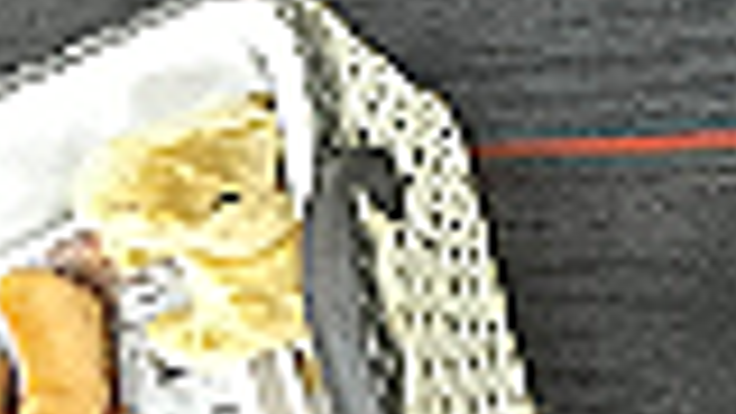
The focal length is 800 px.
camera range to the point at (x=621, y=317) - 38.5 cm
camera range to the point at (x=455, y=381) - 31.2 cm
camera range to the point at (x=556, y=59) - 42.0 cm
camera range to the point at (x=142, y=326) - 36.6 cm
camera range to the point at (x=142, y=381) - 36.2 cm
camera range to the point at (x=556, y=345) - 39.4 cm
